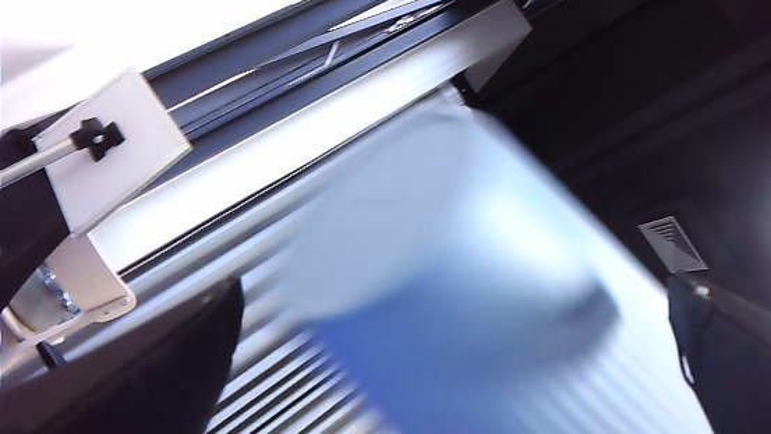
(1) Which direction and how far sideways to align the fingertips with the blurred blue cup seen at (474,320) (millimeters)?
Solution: 4 millimeters right.
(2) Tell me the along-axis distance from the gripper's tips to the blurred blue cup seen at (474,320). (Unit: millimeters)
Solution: 12 millimeters.
